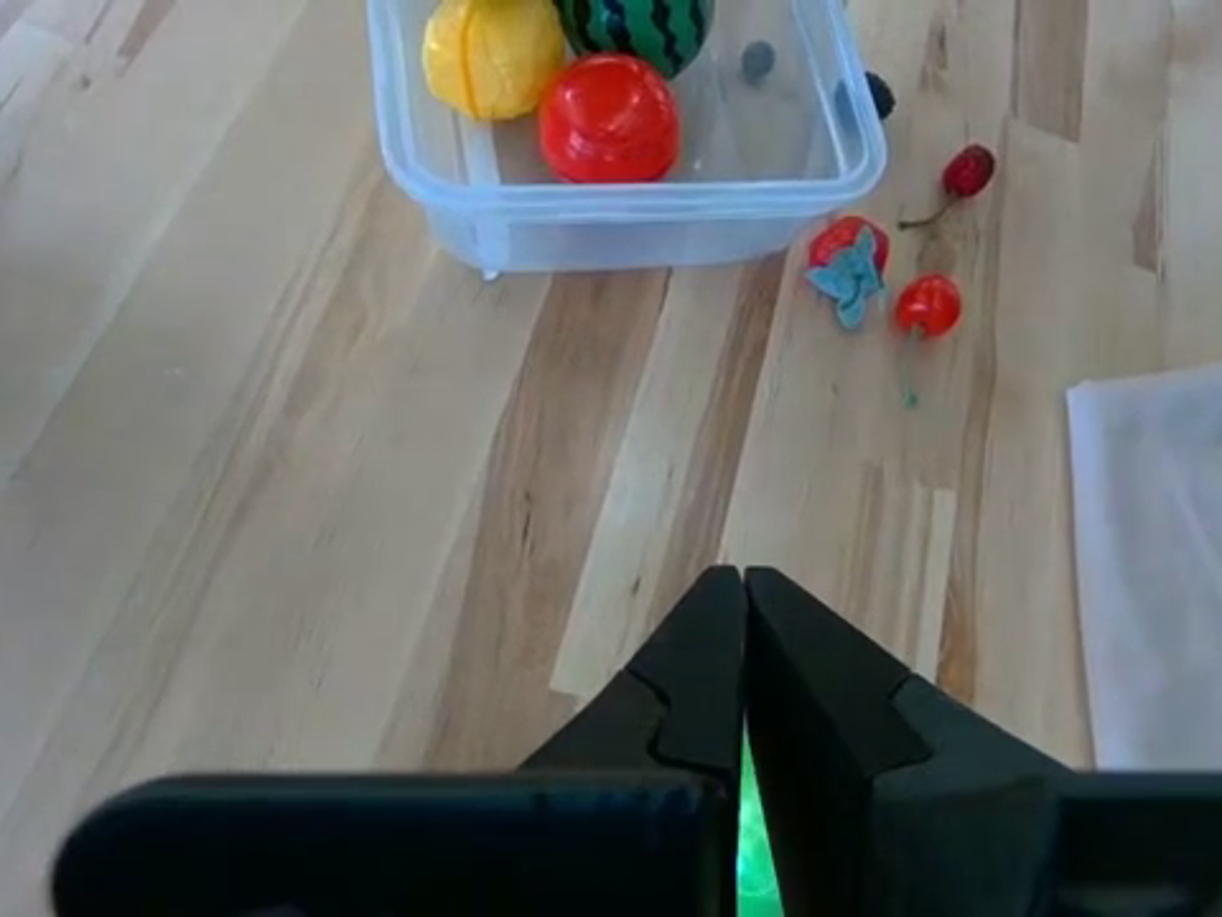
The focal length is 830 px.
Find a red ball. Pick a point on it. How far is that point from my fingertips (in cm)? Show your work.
Where the fingertips would meet: at (757, 609), depth ≈ 11.0 cm
Red ball: at (609, 113), depth ≈ 30.1 cm
Forward = object depth - fingertip depth = 30.1 - 11.0 = 19.1 cm
Right of the fingertips ≈ -3.6 cm
Down from the fingertips ≈ -14.8 cm
Straight-line distance = sqrt(forward^2 + right^2 + down^2) = sqrt(19.1^2 + (-3.6)^2 + (-14.8)^2) = 24.4 cm
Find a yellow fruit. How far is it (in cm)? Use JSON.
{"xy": [497, 47], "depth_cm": 30.4}
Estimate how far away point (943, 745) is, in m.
0.06
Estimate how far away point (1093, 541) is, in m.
0.33
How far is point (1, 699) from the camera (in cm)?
22.8
